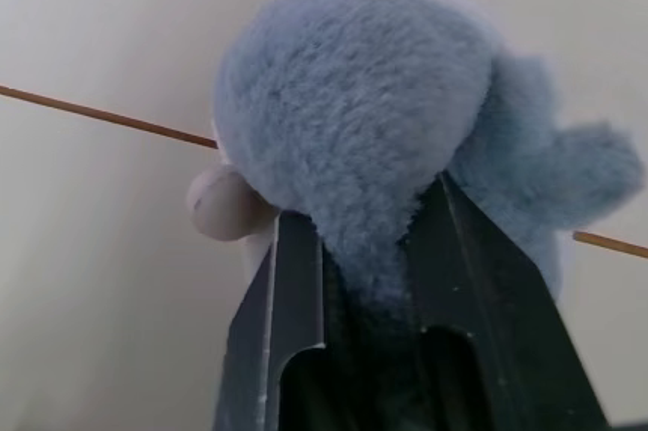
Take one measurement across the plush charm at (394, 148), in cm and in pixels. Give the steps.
Actual size ≈ 5.9 cm
Opposite edges: (220, 70), (571, 227)
Size in pixels = sqrt((571 - 220)^2 + (227 - 70)^2) = 385 px
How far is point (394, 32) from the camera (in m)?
0.080
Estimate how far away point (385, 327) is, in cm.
7.3
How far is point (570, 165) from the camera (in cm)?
8.9
